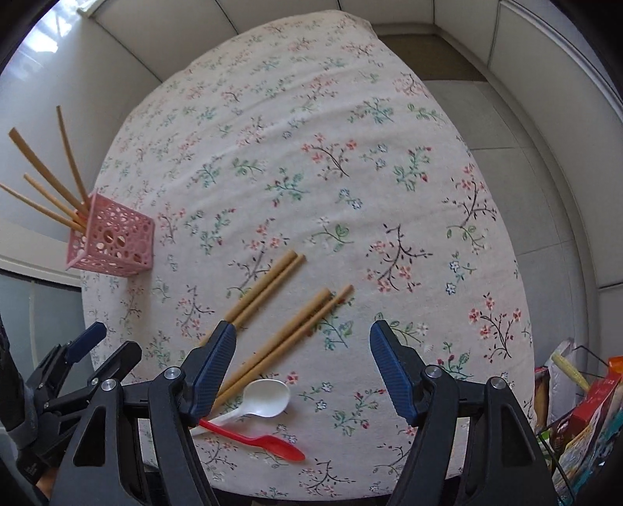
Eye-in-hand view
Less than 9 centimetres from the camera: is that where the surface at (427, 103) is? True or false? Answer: False.
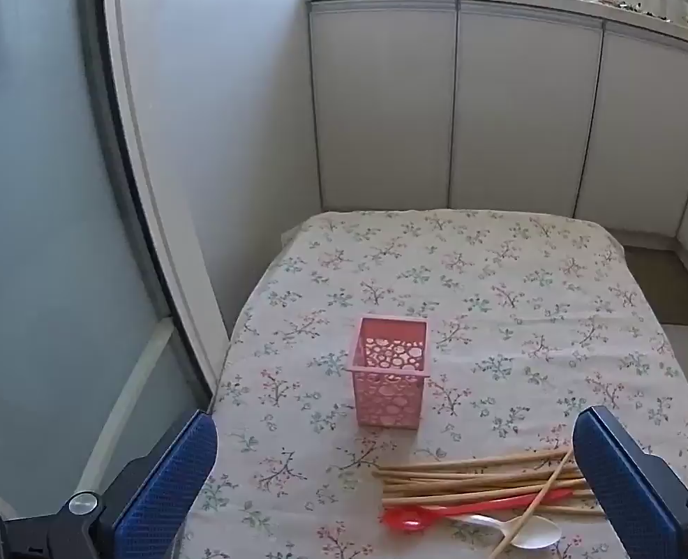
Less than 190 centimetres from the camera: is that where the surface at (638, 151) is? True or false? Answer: True.
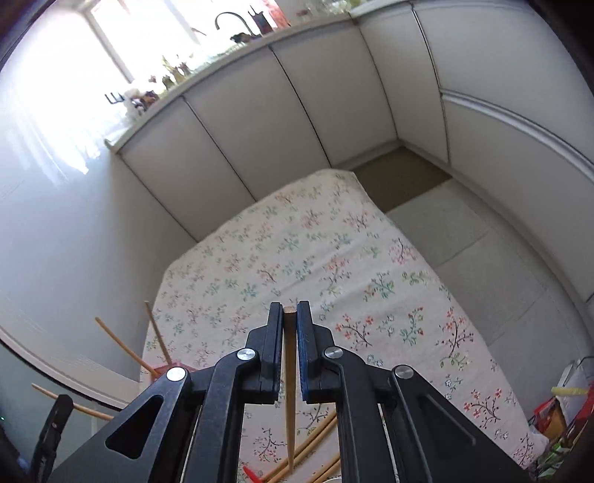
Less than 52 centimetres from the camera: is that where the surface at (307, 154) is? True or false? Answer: False.
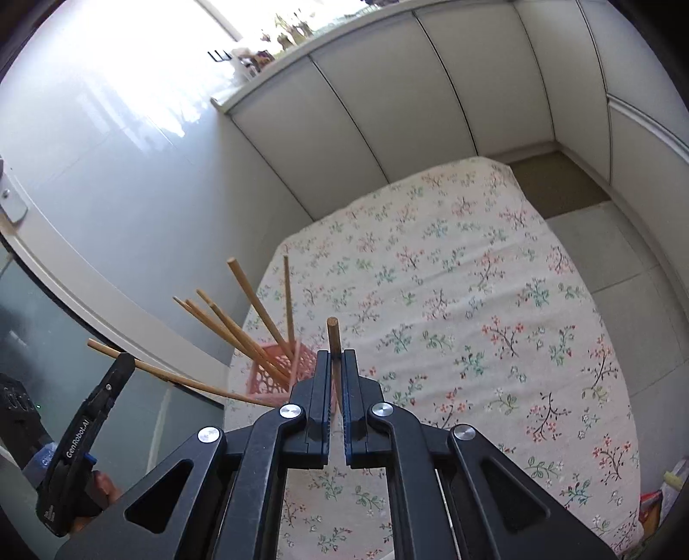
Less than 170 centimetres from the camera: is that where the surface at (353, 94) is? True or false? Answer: True.
